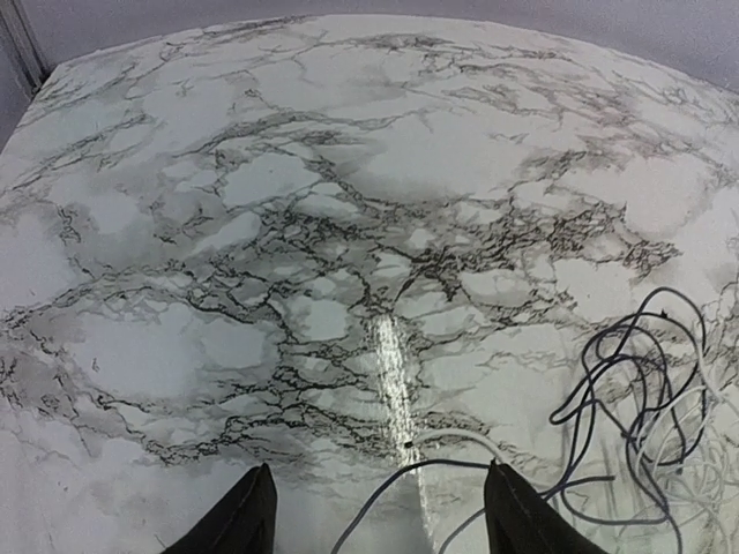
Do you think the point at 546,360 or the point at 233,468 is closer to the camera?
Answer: the point at 233,468
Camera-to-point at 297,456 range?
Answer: ~15.2 centimetres
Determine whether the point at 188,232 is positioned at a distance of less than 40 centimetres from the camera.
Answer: yes
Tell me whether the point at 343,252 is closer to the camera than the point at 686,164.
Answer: yes
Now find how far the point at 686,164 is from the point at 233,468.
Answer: ~43.2 centimetres
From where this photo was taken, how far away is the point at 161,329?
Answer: ~17.2 centimetres
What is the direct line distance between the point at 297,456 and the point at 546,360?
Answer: ~12.7 centimetres
